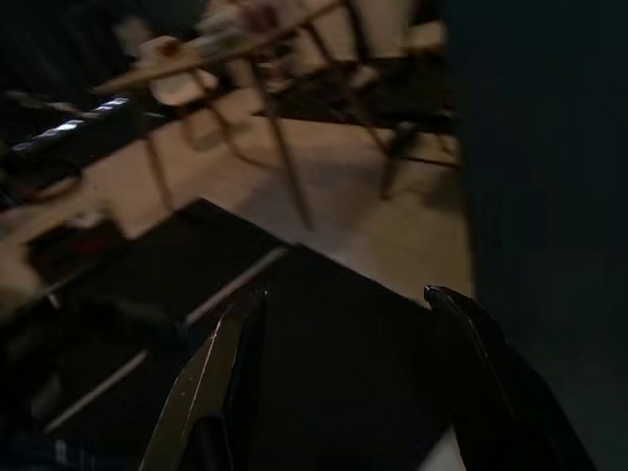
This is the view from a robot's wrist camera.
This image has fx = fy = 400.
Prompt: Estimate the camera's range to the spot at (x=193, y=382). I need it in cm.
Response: Approx. 7.5cm.

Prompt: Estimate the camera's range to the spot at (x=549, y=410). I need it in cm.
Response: Approx. 7.0cm.

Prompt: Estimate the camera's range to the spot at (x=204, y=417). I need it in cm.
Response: Approx. 6.7cm.

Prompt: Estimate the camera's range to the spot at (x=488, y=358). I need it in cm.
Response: Approx. 7.9cm.

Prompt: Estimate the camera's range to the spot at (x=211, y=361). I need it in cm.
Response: Approx. 7.9cm.

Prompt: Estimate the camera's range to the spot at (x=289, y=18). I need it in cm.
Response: Approx. 109.5cm.

